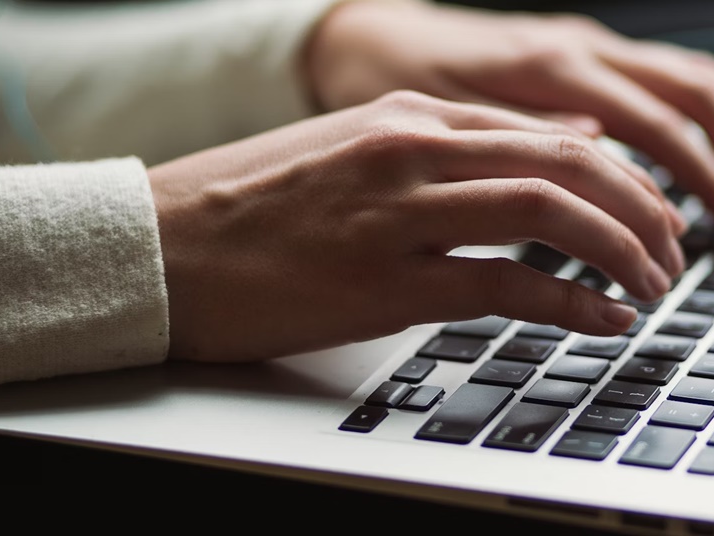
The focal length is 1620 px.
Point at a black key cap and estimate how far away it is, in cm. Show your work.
Location: (465, 413)
Edge pixels: (417, 438), (509, 388)
Size in pixels = √((509 − 417)² + (438 − 388)²) = 105 px
True size ≈ 3.2 cm
Depth = focal length × true size ÷ size in pixels = 1620 × 3.2 ÷ 105 = 49.4 cm
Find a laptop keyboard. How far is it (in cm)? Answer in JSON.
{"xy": [645, 358], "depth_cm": 52.6}
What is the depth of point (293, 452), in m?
0.475
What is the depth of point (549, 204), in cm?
51.2
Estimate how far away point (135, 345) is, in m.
0.516
